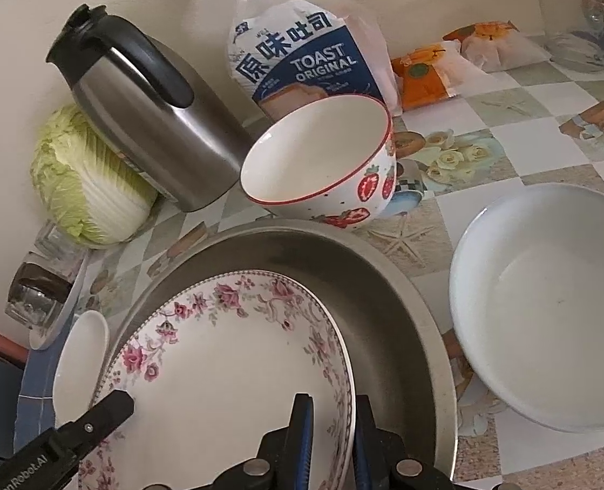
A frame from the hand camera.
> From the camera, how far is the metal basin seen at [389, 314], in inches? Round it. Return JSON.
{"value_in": 5}
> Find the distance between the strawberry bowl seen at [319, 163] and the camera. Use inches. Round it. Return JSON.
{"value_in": 11}
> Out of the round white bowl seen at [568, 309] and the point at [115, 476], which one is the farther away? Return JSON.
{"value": "point at [115, 476]"}
